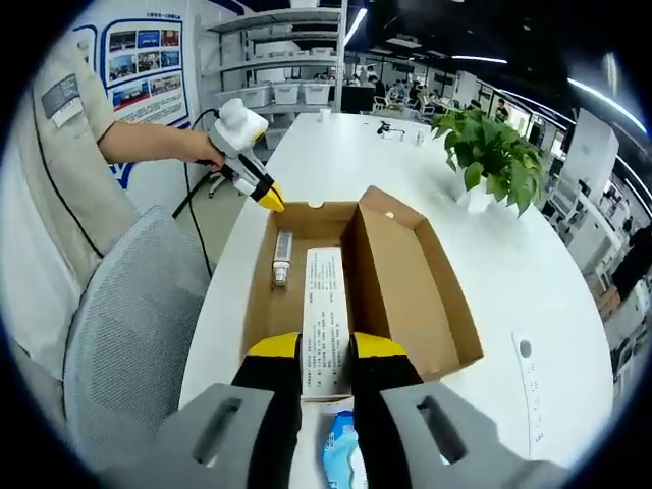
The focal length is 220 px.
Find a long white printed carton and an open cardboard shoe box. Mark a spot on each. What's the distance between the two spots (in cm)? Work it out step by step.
Long white printed carton: at (326, 315), depth ~ 12.2 cm
Open cardboard shoe box: at (393, 275), depth ~ 28.5 cm
Difference in the image plane ~ 9.3 cm
Depth difference = 28.5 - 12.2 = 16.3 cm
Distance = sqrt(difference in the image plane**2 + depth difference**2) = sqrt(9.3**2 + 16.3**2) = 18.8 cm
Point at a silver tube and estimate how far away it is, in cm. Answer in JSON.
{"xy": [282, 260], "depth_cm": 35.1}
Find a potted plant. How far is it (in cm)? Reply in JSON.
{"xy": [489, 153], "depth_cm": 38.4}
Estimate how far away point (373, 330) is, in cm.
25.3
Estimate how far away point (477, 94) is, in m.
3.893
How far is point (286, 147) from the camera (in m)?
0.815
